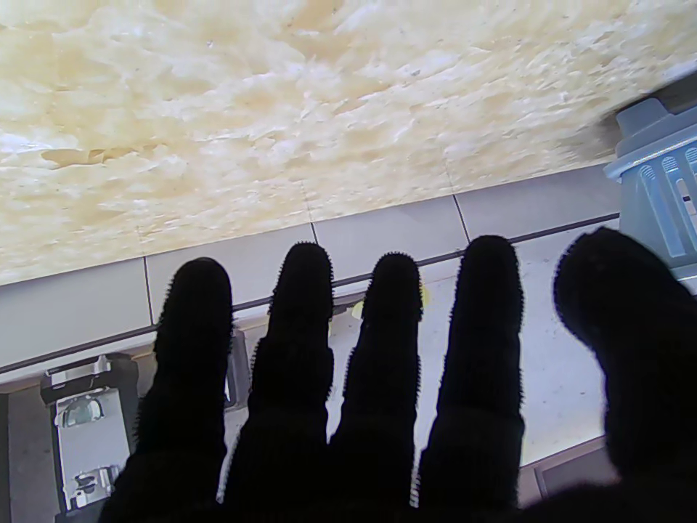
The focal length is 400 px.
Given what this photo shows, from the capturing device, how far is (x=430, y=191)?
57.9 cm

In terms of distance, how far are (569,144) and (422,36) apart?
0.380m

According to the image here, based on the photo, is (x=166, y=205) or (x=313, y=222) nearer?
(x=166, y=205)

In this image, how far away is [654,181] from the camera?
1.347 feet

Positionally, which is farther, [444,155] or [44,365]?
[44,365]

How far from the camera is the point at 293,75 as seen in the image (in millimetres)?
251

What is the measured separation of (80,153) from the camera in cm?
27.8

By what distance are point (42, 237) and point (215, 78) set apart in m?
0.284

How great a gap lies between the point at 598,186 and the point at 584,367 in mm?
317

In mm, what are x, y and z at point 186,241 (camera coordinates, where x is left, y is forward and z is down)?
(208, 520, -26)

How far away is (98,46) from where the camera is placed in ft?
0.643

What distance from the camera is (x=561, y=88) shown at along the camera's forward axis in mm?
355

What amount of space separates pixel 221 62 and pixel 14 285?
0.493m

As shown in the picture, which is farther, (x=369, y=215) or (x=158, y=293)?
(x=369, y=215)

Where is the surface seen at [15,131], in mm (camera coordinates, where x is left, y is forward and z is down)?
(198, 240, -78)

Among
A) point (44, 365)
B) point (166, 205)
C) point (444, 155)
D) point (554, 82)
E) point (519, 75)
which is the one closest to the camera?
point (519, 75)

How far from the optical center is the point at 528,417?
0.599m

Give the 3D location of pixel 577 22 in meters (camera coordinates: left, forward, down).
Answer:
(-0.158, 0.264, -0.164)

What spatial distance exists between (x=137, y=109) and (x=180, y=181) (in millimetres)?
111

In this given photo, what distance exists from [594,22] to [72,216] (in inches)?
17.91

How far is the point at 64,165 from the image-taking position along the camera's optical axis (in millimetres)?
288

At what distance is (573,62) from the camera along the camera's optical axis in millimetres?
316

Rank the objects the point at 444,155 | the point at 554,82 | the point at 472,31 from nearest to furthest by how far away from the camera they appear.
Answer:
the point at 472,31, the point at 554,82, the point at 444,155
